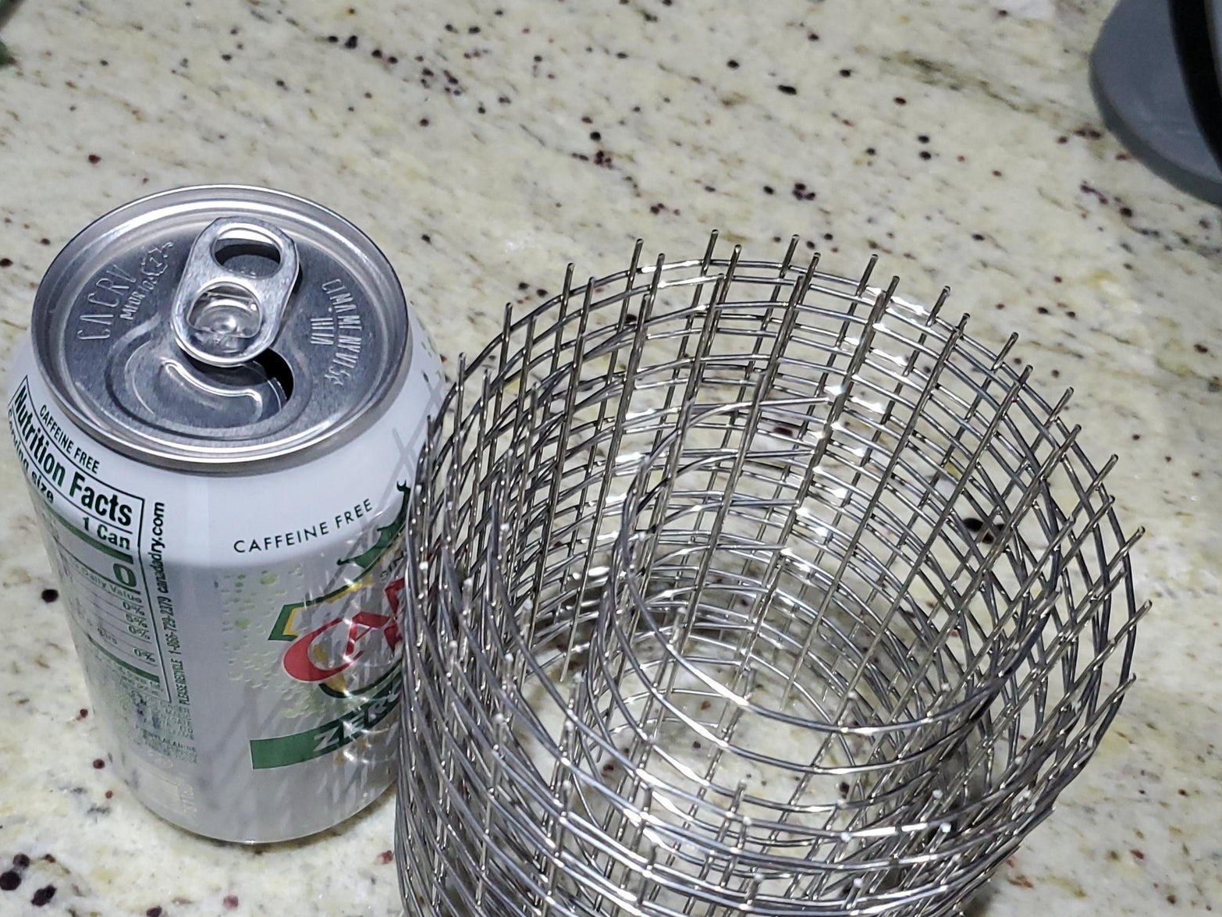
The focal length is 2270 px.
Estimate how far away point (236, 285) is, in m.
0.339
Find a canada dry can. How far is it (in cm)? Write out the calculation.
Position in the image: (229, 497)
Edges: (202, 187), (261, 838)
Size in the image = sqrt((261 - 202)^2 + (838 - 187)^2) = 654 px
Physical size: about 9.8 cm
Depth = focal length * physical size / size in the image = 2270 * 9.8 / 654 = 34.0 cm
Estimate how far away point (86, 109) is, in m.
0.494
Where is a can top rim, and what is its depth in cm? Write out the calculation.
Position in the image: (188, 221)
Edges: (30, 327), (406, 314)
Size in the image = sqrt((406 - 30)^2 + (327 - 314)^2) = 376 px
Physical size: about 5.6 cm
Depth = focal length * physical size / size in the image = 2270 * 5.6 / 376 = 33.8 cm
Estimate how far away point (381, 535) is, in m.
0.339
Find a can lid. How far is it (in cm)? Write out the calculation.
Position in the image: (220, 325)
Edges: (32, 331), (408, 322)
Size in the image = sqrt((408 - 32)^2 + (331 - 322)^2) = 376 px
Physical size: about 5.6 cm
Depth = focal length * physical size / size in the image = 2270 * 5.6 / 376 = 33.8 cm
